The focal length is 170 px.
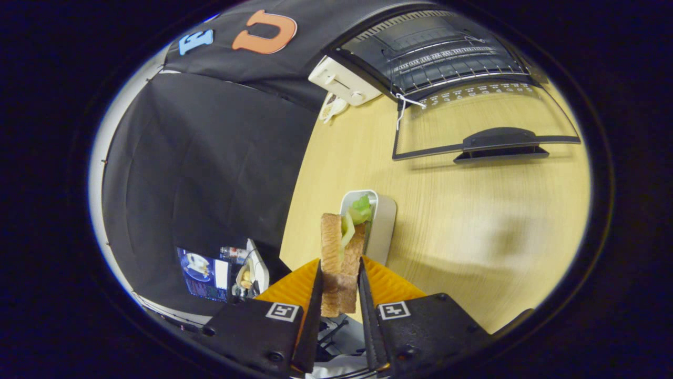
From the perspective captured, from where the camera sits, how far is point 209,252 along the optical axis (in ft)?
2.254

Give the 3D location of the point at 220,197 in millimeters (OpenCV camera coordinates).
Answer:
(-610, 5, 719)

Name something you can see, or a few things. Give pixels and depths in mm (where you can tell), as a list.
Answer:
- toaster oven [436, 47]
- dark handle [499, 141]
- white toaster [342, 80]: 265 mm
- lit screen [202, 273]
- light wooden desk [473, 221]: 145 mm
- small white container [383, 221]: 201 mm

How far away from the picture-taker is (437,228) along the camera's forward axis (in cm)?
17.8

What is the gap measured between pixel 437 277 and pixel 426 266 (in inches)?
0.91

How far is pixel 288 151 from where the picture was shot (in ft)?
2.778

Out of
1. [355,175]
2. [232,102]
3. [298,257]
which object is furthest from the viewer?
[232,102]

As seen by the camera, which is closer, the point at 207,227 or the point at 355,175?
the point at 355,175

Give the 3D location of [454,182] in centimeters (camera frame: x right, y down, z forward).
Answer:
(13.5, -1.8, 17.3)

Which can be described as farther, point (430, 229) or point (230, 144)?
point (230, 144)

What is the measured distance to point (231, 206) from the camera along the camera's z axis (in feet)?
2.488

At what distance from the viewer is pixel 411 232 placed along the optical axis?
20.3 centimetres

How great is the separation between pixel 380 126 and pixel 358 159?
8.5 cm

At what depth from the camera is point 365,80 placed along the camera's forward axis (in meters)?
0.209

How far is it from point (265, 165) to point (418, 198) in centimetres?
79.5

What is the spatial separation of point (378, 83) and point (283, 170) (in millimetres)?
747

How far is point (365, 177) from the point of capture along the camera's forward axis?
0.950 ft

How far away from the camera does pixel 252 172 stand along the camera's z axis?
78.5 cm
